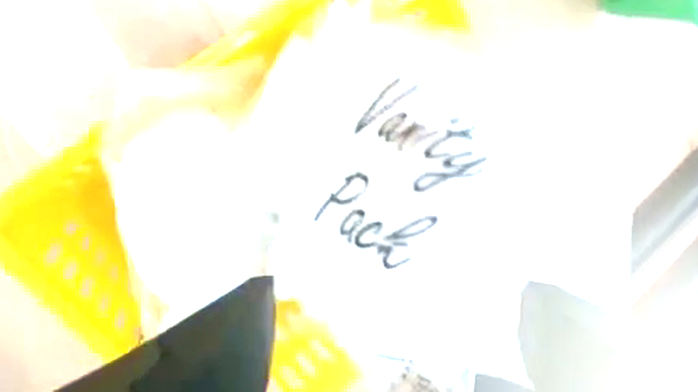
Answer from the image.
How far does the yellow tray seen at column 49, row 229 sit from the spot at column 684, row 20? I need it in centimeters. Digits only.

26.6

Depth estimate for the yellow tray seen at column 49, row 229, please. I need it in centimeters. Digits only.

13.9

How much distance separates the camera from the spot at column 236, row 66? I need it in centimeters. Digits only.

15.0

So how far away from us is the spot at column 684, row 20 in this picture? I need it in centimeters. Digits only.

23.6

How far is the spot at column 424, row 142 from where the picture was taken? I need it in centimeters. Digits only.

12.9

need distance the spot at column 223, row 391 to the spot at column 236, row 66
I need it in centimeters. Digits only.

10.1

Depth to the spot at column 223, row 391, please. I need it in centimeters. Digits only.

7.4

